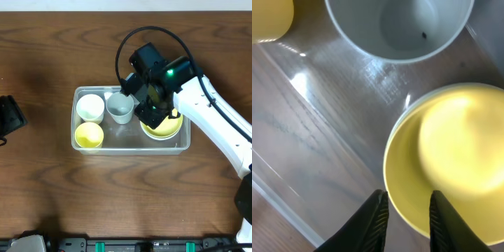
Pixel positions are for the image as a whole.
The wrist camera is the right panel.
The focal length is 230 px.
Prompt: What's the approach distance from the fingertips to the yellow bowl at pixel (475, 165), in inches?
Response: Looks like 4.2 in.

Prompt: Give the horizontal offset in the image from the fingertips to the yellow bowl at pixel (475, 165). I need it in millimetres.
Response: Roughly 64 mm to the right for the yellow bowl at pixel (475, 165).

